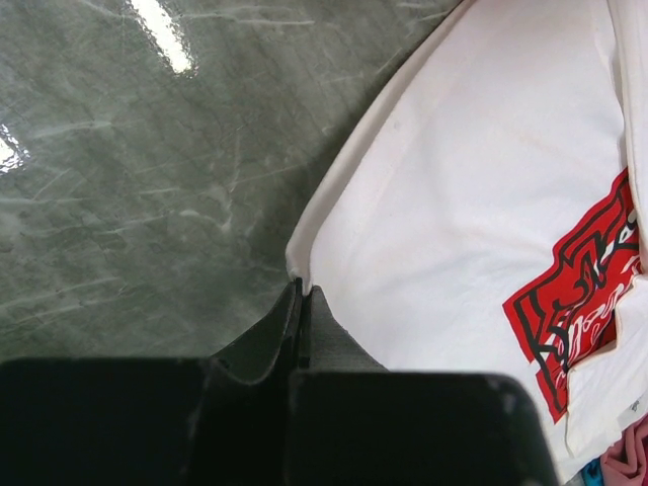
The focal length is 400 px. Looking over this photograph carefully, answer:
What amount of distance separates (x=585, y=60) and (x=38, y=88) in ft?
1.05

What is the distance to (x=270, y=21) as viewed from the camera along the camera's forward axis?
0.17 m

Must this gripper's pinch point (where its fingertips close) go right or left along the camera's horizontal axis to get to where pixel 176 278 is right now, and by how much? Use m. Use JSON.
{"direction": "left", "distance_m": 0.063}

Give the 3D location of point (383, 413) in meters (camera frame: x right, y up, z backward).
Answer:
(0.005, -0.013, -0.031)

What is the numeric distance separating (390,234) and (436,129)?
2.68 inches

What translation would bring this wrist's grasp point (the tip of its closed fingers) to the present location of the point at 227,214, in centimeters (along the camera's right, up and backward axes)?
(-4.0, 3.3, -4.0)

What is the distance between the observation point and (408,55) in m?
0.21

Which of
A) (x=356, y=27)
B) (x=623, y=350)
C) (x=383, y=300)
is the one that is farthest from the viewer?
(x=623, y=350)

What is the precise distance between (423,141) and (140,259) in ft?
0.55

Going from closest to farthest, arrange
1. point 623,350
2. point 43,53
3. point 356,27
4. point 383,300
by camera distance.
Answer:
point 43,53, point 356,27, point 383,300, point 623,350

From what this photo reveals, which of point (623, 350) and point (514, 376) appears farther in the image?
point (623, 350)

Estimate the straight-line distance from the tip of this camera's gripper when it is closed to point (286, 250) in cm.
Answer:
5.3

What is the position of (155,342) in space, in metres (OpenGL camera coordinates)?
(-0.082, -0.048, -0.193)

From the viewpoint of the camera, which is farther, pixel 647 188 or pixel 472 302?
pixel 647 188

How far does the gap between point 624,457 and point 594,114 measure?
1.673 feet

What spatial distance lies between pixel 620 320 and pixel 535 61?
1.090 ft

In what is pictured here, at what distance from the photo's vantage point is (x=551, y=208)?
0.31 meters

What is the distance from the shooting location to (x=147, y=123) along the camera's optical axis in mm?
160

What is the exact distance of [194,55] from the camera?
0.16 metres

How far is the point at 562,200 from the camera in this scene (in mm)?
315

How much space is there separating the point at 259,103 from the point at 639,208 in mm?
372

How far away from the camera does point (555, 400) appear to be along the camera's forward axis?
441 millimetres

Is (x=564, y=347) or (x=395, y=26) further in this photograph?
(x=564, y=347)

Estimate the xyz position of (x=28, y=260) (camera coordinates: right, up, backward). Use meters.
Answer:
(-0.117, -0.006, -0.156)

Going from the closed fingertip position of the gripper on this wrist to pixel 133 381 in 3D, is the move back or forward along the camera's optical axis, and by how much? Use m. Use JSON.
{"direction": "back", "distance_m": 0.117}

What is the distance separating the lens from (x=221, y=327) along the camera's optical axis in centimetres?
20.8

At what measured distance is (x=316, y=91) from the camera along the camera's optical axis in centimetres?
19.0
